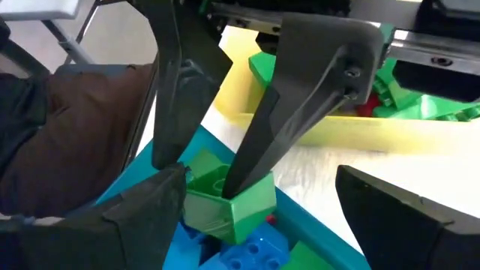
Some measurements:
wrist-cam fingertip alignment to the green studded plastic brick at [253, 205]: 0.003 m left and 0.020 m down
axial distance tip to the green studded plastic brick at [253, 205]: 0.007 m
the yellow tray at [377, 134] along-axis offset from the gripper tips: 0.069 m
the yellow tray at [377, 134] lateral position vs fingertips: 0.088 m right
